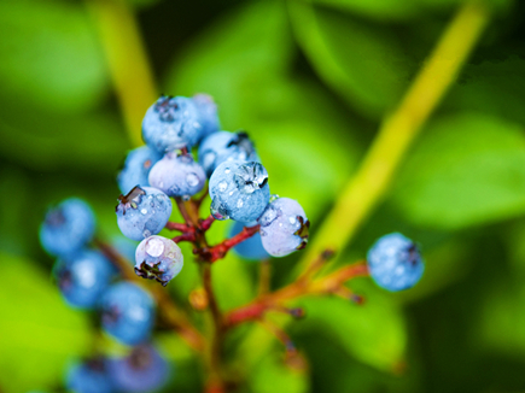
Which one is more in the foreground, the green leaf seen at (480, 174) or the cluster of blue berries seen at (191, 179)? Answer: the cluster of blue berries
Would the cluster of blue berries seen at (191, 179) make it through a 2 inches-wide passage? True or false? Answer: true
distance from the cluster of blue berries seen at (191, 179) to the blueberry seen at (239, 191)? Answer: 0.5 inches
width of the blueberry seen at (239, 191)? Answer: 0.4 inches
